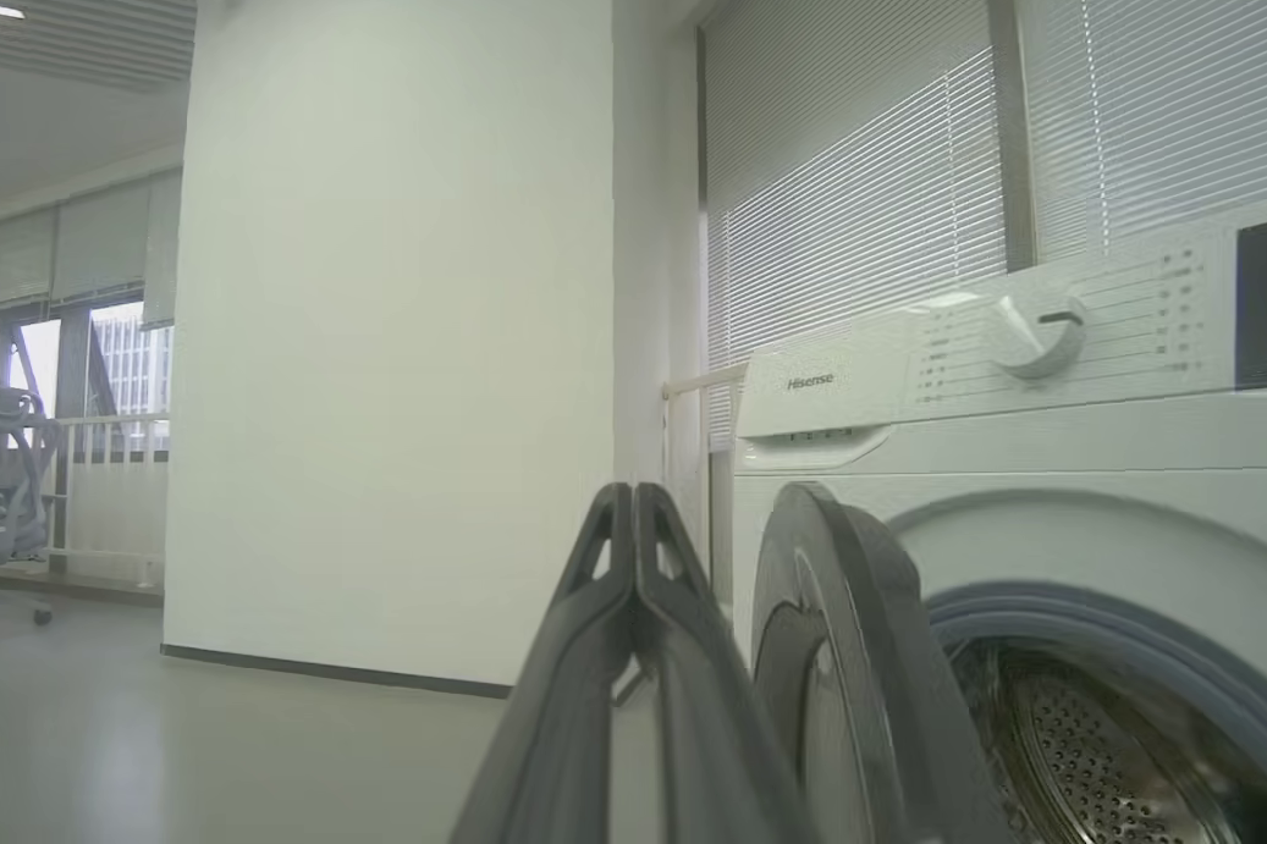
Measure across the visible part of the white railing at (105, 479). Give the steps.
Physical span ≈ 87.5 cm
Edges: (101, 578), (109, 416)
Span in the image = √((109 - 101)² + (578 - 416)²) = 162 px
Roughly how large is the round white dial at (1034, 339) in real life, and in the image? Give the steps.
Physical span ≈ 5.4 cm
Edges: (1034, 292), (1034, 379)
Span in the image = 379 - 292 = 87 px
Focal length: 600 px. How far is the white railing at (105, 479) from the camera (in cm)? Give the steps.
Distance = focal length × physical span / span in the image = 600 × 87.5 / 162 = 324.1 cm
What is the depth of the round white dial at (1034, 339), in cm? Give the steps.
Distance = focal length × physical span / span in the image = 600 × 5.4 / 87 = 37.2 cm
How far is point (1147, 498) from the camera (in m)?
0.304
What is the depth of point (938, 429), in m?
0.426
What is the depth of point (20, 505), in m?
2.740
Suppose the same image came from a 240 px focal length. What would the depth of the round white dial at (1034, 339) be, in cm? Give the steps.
Distance = focal length × physical span / span in the image = 240 × 5.4 / 87 = 14.9 cm
